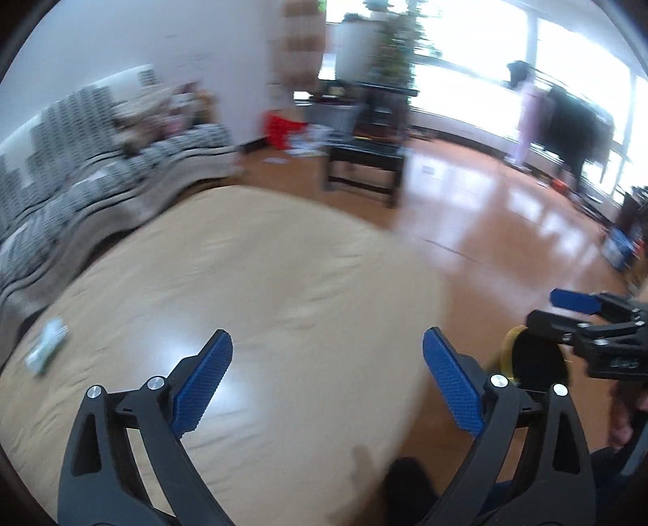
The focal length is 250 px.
1. Measure the straight-line distance from point 114,230 to point 270,435. [centimetres]
80.0 cm
2. Point 443,95 closer than 170 cm to the lens?
no
3. Please tell me the depth of point 404,184 as seen from the camera. [centimetres]
153.0 cm
4. At what distance from the camera does point 270,435 appear in centimetres?
17.4 cm
5. is point 420,197 closer than 300 cm to the camera
yes
6. Kindly provide the distance between point 472,233 and point 186,284. [centimetres]
133.7 cm
